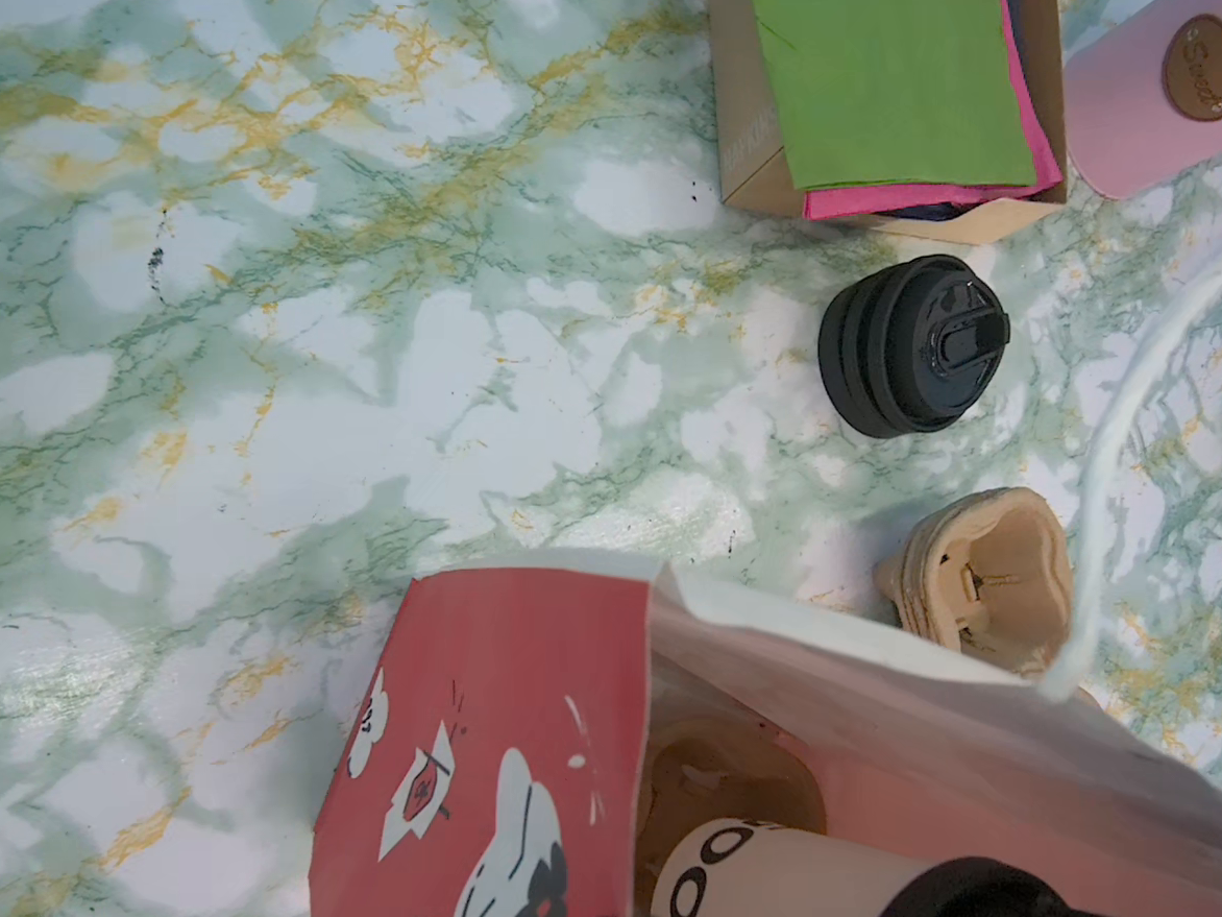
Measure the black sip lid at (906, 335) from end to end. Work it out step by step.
Physical span ≈ 8.5 cm
Edge pixels: (876, 273), (950, 422)
Apparent span = √((950 − 876)² + (422 − 273)²) = 166 px
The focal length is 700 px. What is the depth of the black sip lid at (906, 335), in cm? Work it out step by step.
Distance = focal length × physical span ÷ apparent span = 700 × 8.5 ÷ 166 = 35.8 cm
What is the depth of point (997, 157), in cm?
39.4
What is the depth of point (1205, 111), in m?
0.435
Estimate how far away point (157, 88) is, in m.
0.283
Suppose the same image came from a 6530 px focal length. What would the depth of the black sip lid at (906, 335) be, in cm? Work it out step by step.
Distance = focal length × physical span ÷ apparent span = 6530 × 8.5 ÷ 166 = 334.4 cm
